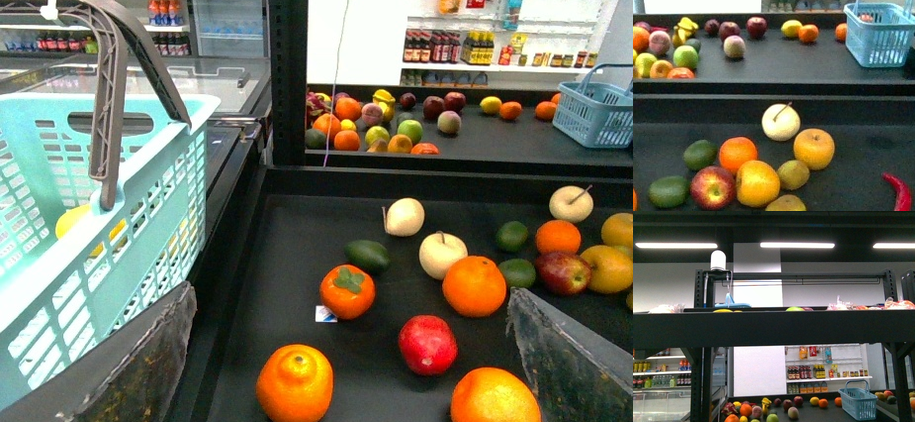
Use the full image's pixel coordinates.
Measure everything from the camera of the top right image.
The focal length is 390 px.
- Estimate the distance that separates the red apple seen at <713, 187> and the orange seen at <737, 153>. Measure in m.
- 0.116 m
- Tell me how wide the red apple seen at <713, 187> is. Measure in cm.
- 7.9 cm
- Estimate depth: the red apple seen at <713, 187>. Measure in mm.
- 689 mm
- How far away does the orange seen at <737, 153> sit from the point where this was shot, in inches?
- 30.8 in
